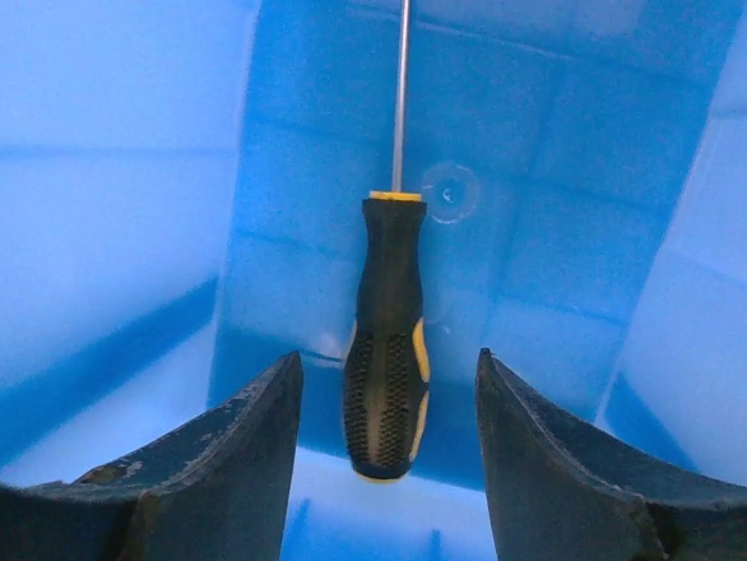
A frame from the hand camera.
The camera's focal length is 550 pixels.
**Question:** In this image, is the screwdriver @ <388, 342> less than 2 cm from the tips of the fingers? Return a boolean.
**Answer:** true

